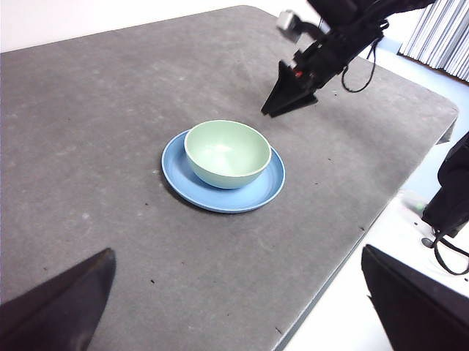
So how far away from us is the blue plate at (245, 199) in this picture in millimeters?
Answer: 517
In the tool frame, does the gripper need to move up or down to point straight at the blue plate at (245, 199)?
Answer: down
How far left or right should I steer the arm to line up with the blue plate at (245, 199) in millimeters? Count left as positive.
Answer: -7
